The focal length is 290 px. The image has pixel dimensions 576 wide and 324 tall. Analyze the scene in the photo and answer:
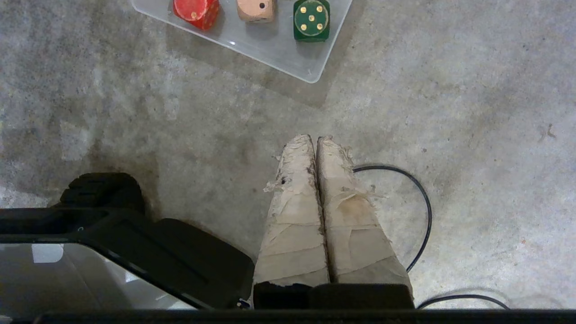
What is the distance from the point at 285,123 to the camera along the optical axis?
1.570ft

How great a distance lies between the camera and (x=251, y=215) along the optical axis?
1.730 ft

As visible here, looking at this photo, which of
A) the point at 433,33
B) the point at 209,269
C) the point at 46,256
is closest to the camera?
the point at 46,256

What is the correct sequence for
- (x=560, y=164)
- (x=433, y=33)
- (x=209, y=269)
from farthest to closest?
(x=560, y=164)
(x=433, y=33)
(x=209, y=269)

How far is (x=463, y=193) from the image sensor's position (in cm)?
49.6

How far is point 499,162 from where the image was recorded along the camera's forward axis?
0.479 m

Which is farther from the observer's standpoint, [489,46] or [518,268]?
[518,268]

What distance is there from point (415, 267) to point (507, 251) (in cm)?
16.8

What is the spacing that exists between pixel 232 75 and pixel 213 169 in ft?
0.535

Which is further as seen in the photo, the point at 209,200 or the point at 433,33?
the point at 209,200

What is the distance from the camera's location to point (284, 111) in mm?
473

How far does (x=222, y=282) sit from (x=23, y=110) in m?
0.466

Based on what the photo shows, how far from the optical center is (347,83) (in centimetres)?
45.5

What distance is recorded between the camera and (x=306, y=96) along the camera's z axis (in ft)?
1.525

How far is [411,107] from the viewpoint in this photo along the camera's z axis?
0.460 metres

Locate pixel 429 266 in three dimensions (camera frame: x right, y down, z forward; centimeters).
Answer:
(26.9, 19.4, 54.1)

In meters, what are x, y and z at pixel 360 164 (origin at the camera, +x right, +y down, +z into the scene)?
(0.124, 0.001, 0.491)

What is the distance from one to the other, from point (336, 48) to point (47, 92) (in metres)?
0.487

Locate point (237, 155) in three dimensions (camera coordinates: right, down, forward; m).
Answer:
(-0.086, -0.014, 0.498)

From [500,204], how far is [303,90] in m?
0.396

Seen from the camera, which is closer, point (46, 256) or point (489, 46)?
point (46, 256)

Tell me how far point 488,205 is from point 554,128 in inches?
6.18

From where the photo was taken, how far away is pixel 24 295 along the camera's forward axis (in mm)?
294
